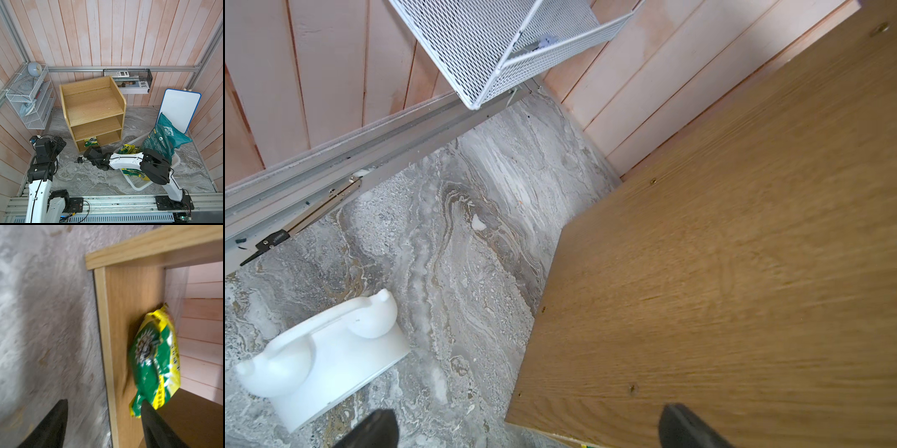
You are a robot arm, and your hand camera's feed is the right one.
Set the gripper width for the white clock at column 321, row 361: how wide is it? [millimetres] Answer in a sentence.
=> The white clock at column 321, row 361 has a width of 52 millimeters.
What's the depth to the white clock at column 321, row 361? [millimetres] Answer in a sentence.
=> The camera depth at the white clock at column 321, row 361 is 168 millimeters.
